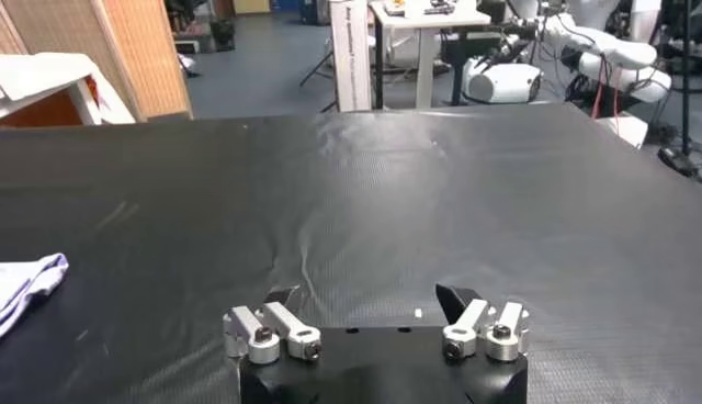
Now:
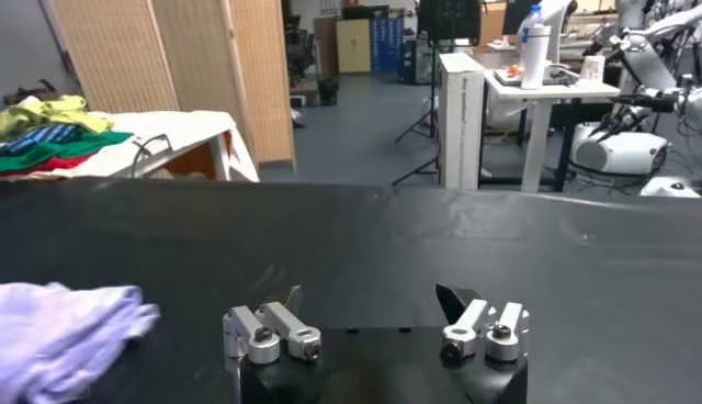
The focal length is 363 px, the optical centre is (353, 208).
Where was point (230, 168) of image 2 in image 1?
[102, 120]
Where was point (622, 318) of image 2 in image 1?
[452, 204]
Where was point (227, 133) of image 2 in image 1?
[89, 79]
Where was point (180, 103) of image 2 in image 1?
[28, 48]
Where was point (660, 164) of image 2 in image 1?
[535, 92]
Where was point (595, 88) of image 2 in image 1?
[470, 16]
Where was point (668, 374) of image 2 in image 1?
[477, 240]
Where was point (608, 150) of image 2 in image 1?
[494, 82]
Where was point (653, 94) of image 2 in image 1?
[520, 23]
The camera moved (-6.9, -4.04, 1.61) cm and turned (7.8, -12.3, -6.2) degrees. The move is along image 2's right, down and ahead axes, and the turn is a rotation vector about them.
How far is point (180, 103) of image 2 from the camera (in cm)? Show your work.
In image 1: (28, 48)
Lens distortion: small
Corrected for the turn = (28, 48) rotated by (-7.8, 12.3, 6.2) degrees = (171, 98)
Shift in x = 171 - 180 = -9 px, too small to triangulate
Depth by eye ≈ 237.1 cm
